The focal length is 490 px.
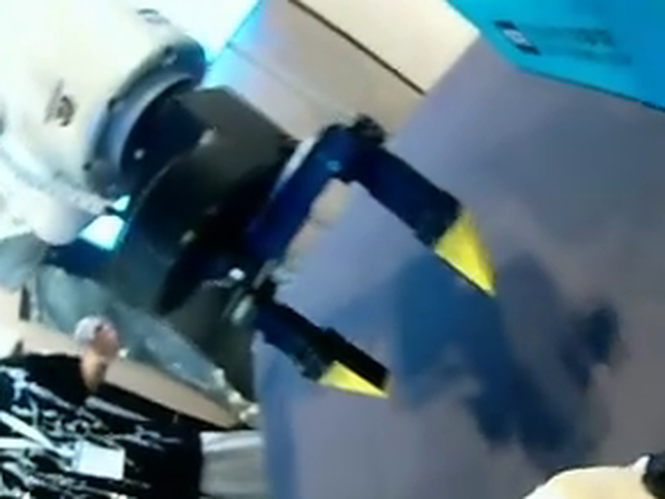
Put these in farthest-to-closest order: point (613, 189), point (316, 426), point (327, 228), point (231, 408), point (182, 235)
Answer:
point (231, 408)
point (327, 228)
point (316, 426)
point (613, 189)
point (182, 235)

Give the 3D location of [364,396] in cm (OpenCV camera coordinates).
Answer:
(3.1, 15.6, 50.5)

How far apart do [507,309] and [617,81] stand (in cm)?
22.6

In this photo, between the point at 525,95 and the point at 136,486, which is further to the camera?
the point at 136,486

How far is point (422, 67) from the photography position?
6.005ft

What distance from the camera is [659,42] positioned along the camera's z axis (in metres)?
0.244

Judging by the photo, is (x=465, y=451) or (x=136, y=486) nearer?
(x=465, y=451)

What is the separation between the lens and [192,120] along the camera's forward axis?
20.9 centimetres

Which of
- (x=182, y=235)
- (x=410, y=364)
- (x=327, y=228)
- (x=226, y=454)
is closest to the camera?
(x=182, y=235)

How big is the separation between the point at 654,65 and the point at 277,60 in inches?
63.18

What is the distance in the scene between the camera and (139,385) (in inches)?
99.21

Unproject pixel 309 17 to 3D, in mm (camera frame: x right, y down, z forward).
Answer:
(-148, -857, 1674)

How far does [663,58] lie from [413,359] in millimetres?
345

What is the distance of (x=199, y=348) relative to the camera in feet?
8.401

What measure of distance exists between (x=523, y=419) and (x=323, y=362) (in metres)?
0.152

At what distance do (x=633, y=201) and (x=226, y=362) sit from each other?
8.280 feet

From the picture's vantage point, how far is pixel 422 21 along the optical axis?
70.79 inches

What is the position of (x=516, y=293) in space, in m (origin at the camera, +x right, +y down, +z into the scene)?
(0.149, 0.034, 0.372)

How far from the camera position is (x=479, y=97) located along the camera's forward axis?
619mm

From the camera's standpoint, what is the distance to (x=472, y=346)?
38.9 centimetres

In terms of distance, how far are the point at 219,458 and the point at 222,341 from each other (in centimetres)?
135.7

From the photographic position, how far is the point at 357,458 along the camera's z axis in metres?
0.464

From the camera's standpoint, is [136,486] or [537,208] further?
[136,486]
